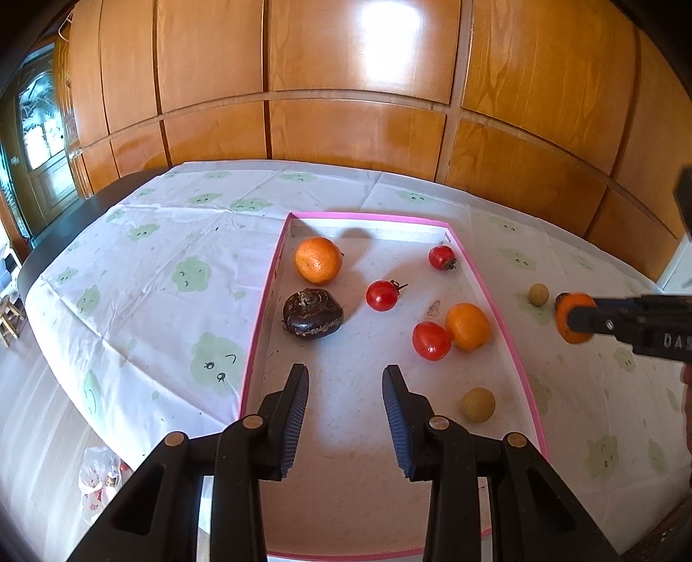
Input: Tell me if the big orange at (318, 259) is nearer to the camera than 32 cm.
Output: yes
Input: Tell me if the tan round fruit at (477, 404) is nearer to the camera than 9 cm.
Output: no
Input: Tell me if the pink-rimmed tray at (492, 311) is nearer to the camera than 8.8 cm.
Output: no
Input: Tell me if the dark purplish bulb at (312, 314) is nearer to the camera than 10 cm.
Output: no
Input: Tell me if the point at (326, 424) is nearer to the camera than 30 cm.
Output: yes
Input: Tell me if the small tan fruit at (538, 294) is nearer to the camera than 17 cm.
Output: no
